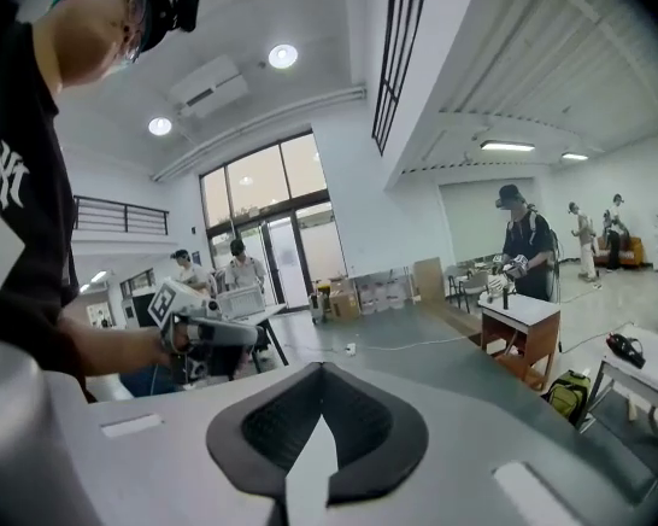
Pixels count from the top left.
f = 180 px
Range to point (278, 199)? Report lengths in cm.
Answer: 423 centimeters
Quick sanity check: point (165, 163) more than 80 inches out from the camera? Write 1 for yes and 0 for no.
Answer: 1
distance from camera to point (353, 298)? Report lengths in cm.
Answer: 317 centimeters
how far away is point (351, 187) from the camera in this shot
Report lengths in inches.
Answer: 152 inches
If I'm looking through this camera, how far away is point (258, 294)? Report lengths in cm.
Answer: 171 centimeters
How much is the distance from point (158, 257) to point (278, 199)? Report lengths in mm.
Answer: 3856 millimeters
